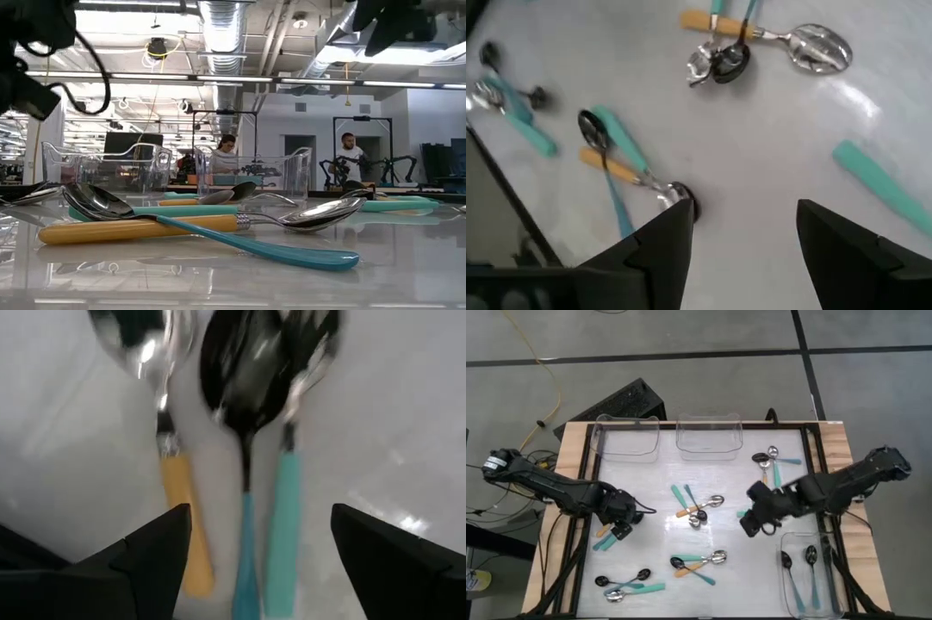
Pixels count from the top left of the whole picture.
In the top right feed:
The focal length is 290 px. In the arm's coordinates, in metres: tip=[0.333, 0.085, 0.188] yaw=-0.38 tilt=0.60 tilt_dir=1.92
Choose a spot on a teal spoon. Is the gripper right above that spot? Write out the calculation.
Teal spoon: at (896, 201)
Going straight down, the gripper lands at: (811, 196)
Offset right in the picture ~ 0.070 m
Offset up in the picture ~ -0.003 m
Picture right, in the arm's axes = (cos(yaw), sin(yaw)) = (cos(-0.38), sin(-0.38)) = (0.929, -0.371)
Picture up, in the arm's axes = (-sin(yaw), cos(yaw)) = (0.371, 0.929)
Move = offset right * picture right + offset up * picture up = 0.070 * (0.929, -0.371) + (-0.003) * (0.371, 0.929) = (0.064, -0.029) m
Goal = tip + move = (0.333, 0.085) + (0.064, -0.029) = (0.397, 0.056) m
Length of the move = sqrt(0.064**2 + (-0.029)**2) = 0.070 m
Lined up (within 0.02 m)? 0.070 >= 0.02, so no
